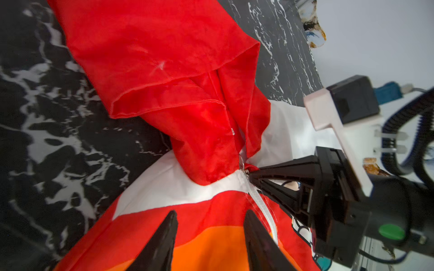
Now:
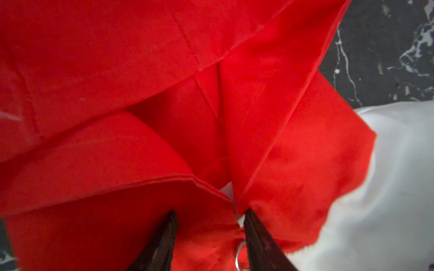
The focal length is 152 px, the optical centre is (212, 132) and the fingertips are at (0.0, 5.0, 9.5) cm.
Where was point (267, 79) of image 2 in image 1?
[239, 78]
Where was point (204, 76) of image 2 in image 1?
[211, 75]
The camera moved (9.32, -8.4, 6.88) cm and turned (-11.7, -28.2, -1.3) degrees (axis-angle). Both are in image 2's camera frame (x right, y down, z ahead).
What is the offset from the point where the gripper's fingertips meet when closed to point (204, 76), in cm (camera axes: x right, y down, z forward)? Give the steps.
In image 1: (211, 75)
Lens distortion: small
Corrected for the turn = (211, 75) rotated by (11.7, 28.2, 1.3) degrees = (300, 25)
Parallax in x = 300 - 204 = 96 px
Pixels from centre = 300 - 212 = 88 px
Depth = (focal length × move right - pixels from centre × move ahead) / parallax = (152 × 9.32 - 88 × 6.88) / 96 = (1416.64 - 605.44) / 96 = 811.2 / 96 = 8.5 cm
Right of the camera ≈ -0.5 cm
Down from the camera ≈ -2.9 cm
Offset = (right, down, depth) - fingertips = (-0.5, -2.9, 8.5) - (0.0, 5.0, 9.5) = (-0.5, -7.9, -1.0) cm
Between the fingers? no
